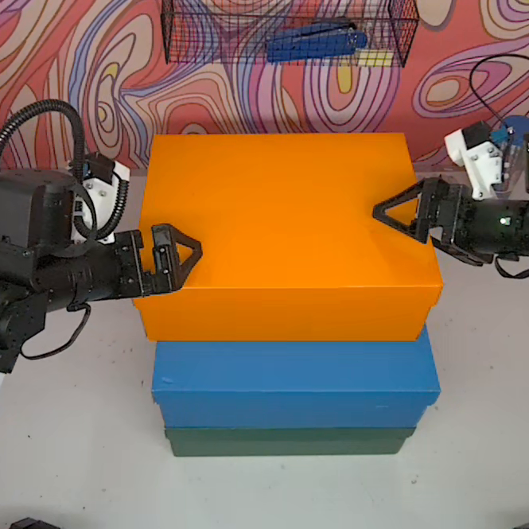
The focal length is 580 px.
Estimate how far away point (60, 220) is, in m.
0.482
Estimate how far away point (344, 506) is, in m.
0.819
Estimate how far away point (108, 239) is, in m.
0.562
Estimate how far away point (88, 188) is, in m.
0.575
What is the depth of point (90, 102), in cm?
113.6
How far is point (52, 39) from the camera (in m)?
1.037
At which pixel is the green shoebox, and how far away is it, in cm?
(212, 441), 79.6 cm
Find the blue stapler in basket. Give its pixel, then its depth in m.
(345, 40), 0.879 m
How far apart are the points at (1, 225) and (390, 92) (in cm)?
86.0
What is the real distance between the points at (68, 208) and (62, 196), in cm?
1.1
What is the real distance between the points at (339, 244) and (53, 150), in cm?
78.5
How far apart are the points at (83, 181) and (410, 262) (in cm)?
35.3
